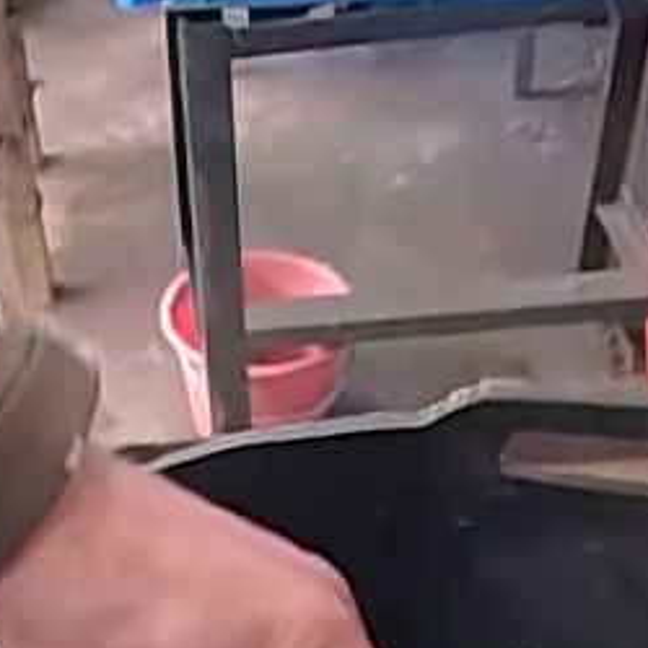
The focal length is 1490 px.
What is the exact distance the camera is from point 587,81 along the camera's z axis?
7.847 feet

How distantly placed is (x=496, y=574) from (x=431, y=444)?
91mm

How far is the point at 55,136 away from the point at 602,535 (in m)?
1.920

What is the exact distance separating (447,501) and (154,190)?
186.9 cm

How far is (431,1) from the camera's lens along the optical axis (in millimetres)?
1160

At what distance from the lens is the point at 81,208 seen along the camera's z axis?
227.8cm

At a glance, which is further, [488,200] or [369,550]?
[488,200]

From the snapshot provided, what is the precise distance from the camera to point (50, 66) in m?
2.727

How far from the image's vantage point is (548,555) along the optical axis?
21.10 inches

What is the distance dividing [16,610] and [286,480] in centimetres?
16.7

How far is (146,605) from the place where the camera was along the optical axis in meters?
0.327

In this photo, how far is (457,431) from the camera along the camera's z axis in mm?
469

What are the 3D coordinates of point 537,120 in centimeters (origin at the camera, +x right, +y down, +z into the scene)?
(34.0, -32.5, 240.5)

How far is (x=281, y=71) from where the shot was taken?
242.5 cm

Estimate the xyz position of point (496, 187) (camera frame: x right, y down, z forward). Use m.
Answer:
(0.255, -0.203, 2.240)

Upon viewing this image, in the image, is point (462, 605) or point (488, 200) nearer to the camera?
point (462, 605)

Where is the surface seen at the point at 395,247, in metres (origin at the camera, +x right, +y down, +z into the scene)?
(0.105, -0.114, 2.235)

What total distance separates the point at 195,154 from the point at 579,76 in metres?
1.304

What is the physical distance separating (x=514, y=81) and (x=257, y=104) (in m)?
0.415

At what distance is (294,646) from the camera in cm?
33.5
